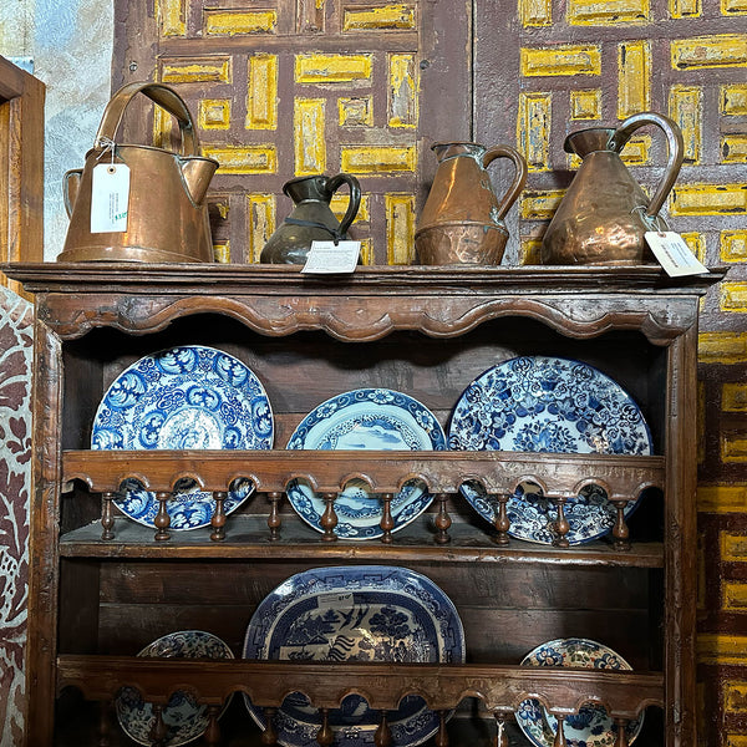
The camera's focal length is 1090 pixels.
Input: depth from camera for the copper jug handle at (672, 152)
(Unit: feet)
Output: 6
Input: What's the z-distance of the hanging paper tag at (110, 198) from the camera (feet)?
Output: 6
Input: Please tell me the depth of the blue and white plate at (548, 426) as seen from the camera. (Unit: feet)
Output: 7
